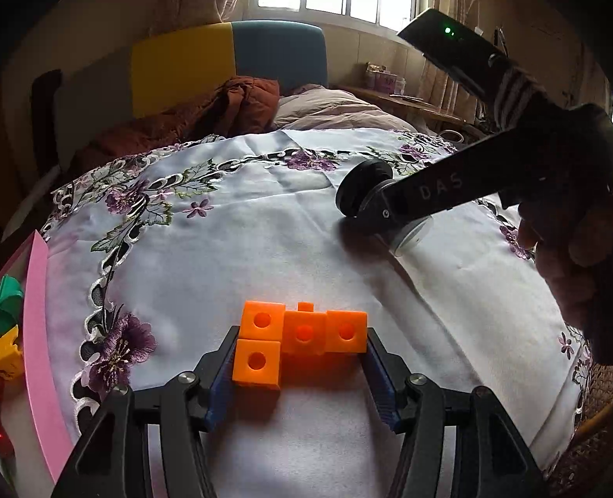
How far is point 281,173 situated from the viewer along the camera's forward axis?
0.840 ft

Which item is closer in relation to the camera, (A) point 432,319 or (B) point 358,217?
(A) point 432,319

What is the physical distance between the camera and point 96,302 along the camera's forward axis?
124mm

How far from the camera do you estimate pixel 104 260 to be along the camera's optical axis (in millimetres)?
154

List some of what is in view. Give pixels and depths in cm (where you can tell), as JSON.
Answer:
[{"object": "pink tray", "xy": [39, 327]}, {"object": "white embroidered tablecloth", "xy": [268, 249], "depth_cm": 16.8}]

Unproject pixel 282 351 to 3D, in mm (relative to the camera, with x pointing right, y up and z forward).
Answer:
(-10, -45, 98)

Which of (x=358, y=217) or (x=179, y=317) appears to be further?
(x=358, y=217)

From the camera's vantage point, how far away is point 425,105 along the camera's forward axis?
0.925 metres

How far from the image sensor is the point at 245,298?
136 millimetres

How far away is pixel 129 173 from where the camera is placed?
267 millimetres

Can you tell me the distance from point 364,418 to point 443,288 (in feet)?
0.358

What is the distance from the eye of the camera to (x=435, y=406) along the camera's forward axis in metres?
0.054

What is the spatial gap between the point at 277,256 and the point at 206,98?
62.6 centimetres

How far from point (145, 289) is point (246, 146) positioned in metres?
0.257

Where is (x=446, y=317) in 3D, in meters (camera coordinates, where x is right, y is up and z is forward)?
(0.093, -0.043, 0.134)

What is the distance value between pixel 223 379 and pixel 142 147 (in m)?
0.617

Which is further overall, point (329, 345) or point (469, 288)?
point (469, 288)

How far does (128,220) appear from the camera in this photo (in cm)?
18.8
